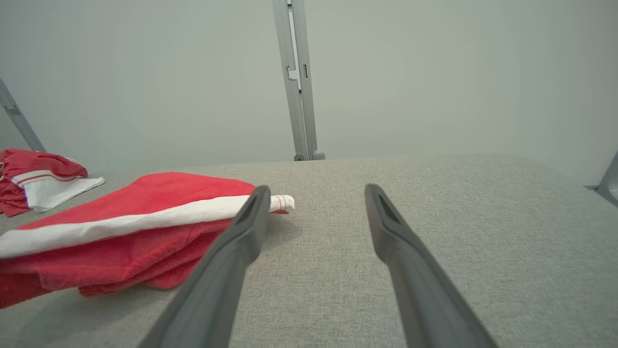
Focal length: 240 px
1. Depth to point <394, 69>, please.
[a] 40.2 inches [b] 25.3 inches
b
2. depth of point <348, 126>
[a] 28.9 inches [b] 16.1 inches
a
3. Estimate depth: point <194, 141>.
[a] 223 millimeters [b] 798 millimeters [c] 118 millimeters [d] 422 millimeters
b
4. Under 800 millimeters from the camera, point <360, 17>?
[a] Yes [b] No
a
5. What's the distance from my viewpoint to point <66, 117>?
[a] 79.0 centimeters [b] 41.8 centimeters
a
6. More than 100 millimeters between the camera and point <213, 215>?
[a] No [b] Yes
b
